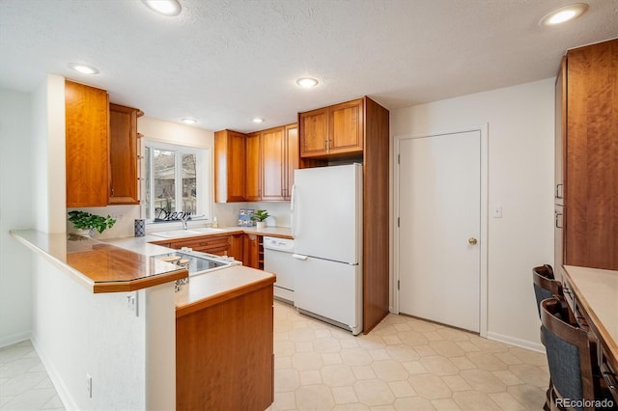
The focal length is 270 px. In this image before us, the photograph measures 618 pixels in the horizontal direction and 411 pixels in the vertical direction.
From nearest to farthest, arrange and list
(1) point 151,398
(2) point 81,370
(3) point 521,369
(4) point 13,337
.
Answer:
(1) point 151,398 → (2) point 81,370 → (3) point 521,369 → (4) point 13,337

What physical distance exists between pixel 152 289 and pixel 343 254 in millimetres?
1932

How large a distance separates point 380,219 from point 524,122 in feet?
5.16

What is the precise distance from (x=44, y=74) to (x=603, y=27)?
3912 millimetres

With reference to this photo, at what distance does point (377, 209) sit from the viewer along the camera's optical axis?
2.92m

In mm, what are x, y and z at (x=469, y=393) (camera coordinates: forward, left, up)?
(1874, -1125, -1314)

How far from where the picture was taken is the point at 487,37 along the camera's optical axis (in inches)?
66.1

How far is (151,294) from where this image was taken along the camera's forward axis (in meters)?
1.05

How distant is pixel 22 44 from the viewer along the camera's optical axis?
68.2 inches

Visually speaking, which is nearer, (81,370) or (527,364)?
(81,370)

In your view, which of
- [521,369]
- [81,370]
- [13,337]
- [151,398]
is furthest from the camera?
[13,337]

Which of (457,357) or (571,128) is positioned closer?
(571,128)

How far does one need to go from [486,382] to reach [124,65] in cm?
359

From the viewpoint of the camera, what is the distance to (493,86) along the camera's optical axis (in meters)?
2.46

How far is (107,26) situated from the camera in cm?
155

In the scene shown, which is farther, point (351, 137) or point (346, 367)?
point (351, 137)

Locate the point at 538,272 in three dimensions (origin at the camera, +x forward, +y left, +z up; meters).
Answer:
(1.88, -1.61, -0.47)

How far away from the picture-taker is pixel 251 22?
1.53 m

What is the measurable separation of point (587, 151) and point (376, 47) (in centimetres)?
159

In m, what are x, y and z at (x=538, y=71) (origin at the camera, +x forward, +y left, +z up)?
(2.17, -1.86, 1.08)

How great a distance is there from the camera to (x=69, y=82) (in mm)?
2260

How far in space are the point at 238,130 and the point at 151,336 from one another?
11.7 ft

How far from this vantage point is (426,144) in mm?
2934
